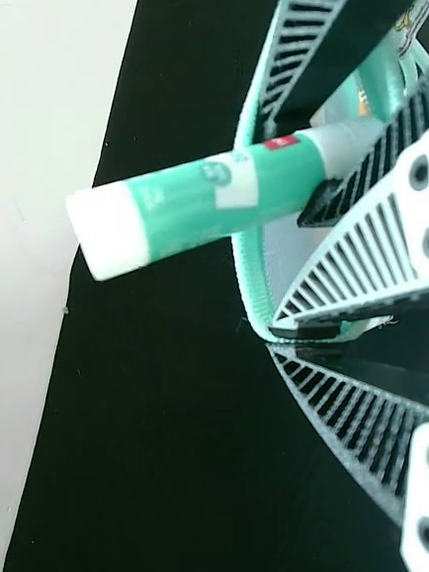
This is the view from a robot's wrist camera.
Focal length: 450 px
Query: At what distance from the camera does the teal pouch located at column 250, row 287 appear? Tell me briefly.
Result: 155 mm.
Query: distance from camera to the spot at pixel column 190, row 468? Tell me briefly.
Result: Roughly 383 mm from the viewpoint.
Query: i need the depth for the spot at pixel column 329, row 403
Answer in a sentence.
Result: It's roughly 109 mm from the lens.
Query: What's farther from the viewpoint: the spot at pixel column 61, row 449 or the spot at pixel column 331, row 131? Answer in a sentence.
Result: The spot at pixel column 61, row 449 is further away.
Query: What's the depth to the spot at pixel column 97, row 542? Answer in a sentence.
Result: It's 428 mm away.
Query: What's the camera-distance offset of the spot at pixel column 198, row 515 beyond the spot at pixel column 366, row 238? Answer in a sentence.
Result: The spot at pixel column 198, row 515 sits 285 mm further back.
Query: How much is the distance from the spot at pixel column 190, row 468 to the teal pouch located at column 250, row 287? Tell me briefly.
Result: Around 279 mm, point to point.
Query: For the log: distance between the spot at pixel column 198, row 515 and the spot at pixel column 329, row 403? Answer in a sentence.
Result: The distance is about 317 mm.
